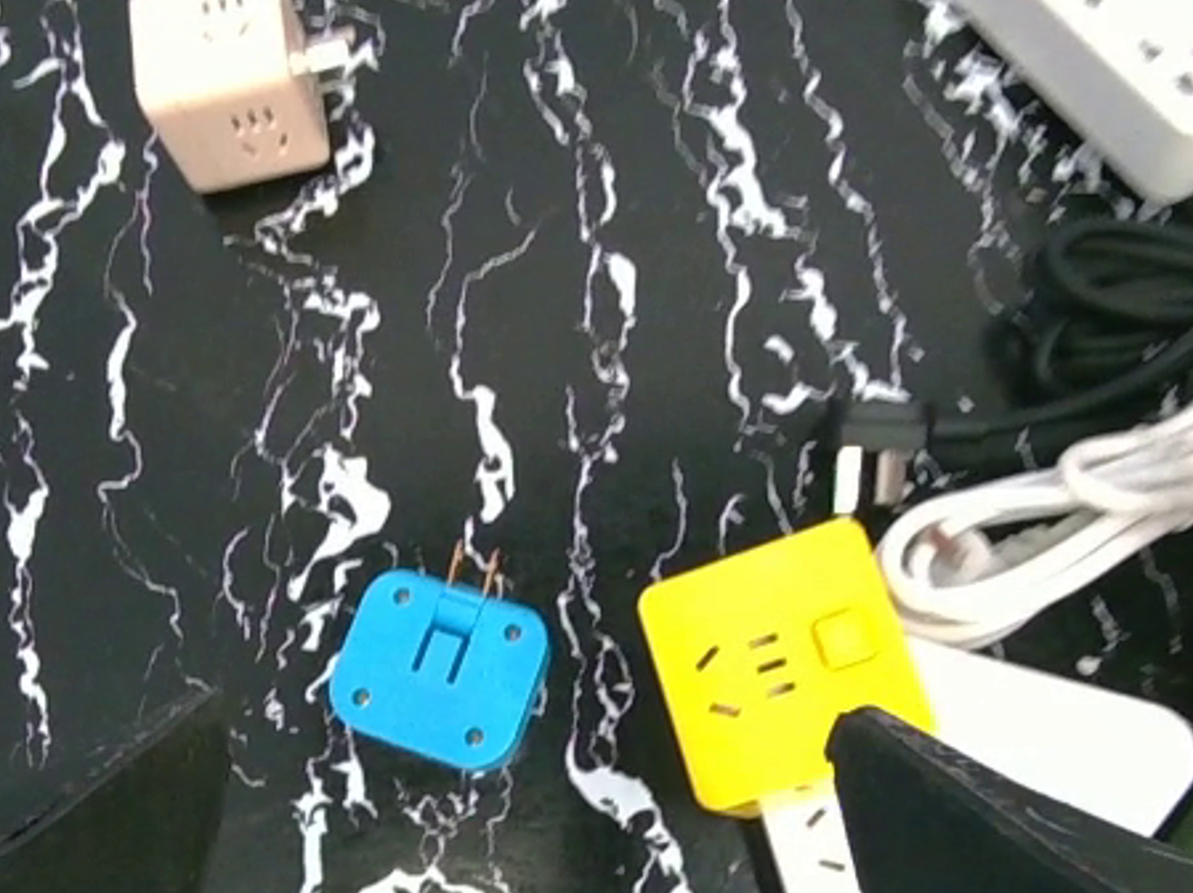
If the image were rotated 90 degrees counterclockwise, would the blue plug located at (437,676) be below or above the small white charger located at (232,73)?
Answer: Above.
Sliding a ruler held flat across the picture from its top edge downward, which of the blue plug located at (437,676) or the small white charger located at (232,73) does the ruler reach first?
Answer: The small white charger.
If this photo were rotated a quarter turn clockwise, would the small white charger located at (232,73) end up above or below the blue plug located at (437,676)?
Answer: Above.
